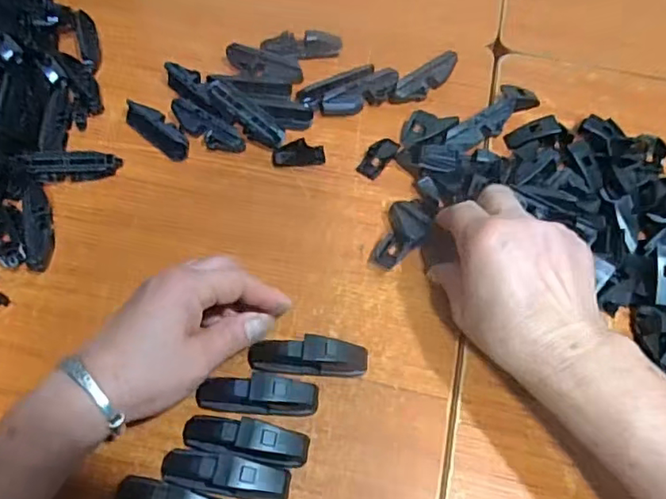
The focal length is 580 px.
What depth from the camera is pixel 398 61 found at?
0.547 m

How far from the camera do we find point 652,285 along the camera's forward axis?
1.322ft

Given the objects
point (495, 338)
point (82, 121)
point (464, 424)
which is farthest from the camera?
point (82, 121)

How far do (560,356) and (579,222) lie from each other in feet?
0.470

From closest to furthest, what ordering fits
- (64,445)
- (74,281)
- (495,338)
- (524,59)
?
(64,445) < (495,338) < (74,281) < (524,59)

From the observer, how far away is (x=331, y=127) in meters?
0.494

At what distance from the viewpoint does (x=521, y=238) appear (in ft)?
1.092

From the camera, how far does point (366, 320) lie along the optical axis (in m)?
0.406

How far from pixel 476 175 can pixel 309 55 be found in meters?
0.201

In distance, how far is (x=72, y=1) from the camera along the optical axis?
580 millimetres

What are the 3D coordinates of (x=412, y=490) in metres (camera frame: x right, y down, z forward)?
(0.047, 0.144, 0.348)

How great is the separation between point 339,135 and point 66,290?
0.818ft

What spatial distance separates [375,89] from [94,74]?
257 millimetres

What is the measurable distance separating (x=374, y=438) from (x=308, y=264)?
0.431 ft

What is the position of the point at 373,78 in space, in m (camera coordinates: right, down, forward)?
(0.034, -0.149, 0.505)

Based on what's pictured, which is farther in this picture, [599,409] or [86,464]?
[86,464]

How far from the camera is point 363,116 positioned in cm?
50.3

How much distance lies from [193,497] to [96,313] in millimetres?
150

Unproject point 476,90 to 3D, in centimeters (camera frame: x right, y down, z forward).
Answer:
(12.7, -14.2, 52.5)

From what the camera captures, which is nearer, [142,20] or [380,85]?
[380,85]

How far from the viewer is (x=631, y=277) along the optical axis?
16.31 inches

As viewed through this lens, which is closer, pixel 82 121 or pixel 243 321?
pixel 243 321

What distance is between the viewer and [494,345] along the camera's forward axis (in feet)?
1.070
